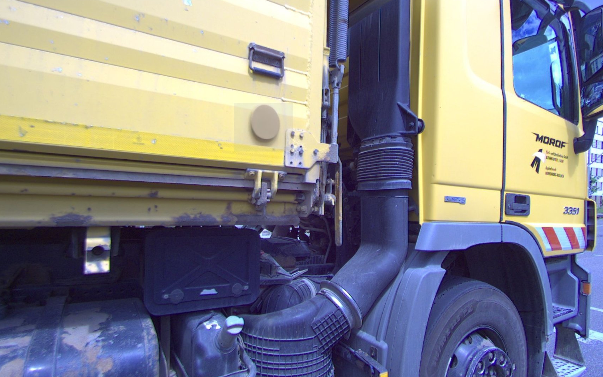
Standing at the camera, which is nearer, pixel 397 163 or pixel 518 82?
pixel 397 163

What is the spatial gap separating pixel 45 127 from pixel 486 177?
1938 millimetres

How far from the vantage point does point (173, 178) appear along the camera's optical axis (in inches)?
44.2

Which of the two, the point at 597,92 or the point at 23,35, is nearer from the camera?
the point at 23,35

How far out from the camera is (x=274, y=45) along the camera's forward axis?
1.04 meters

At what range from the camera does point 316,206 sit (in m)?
2.66

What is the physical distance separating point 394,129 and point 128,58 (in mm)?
1122

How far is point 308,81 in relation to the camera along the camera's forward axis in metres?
1.26

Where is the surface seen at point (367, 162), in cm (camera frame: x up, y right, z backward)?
(12, 31, -166)

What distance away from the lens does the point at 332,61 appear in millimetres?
1233

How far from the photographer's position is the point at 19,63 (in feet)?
3.41

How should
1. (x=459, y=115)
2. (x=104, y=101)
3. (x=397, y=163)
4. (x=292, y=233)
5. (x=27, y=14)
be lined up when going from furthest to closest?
1. (x=292, y=233)
2. (x=459, y=115)
3. (x=397, y=163)
4. (x=104, y=101)
5. (x=27, y=14)

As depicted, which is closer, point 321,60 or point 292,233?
point 321,60

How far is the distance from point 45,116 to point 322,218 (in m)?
1.79

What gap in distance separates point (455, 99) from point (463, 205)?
515 millimetres

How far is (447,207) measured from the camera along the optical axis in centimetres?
172

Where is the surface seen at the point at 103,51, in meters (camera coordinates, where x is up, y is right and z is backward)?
(0.45, -0.68, -1.21)

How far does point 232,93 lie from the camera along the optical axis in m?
1.39

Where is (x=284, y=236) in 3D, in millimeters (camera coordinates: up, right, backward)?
(-433, -164, -3269)

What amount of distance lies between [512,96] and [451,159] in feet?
2.79

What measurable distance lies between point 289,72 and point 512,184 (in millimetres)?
1443

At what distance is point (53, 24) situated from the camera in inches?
43.5

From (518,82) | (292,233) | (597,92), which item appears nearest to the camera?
(518,82)
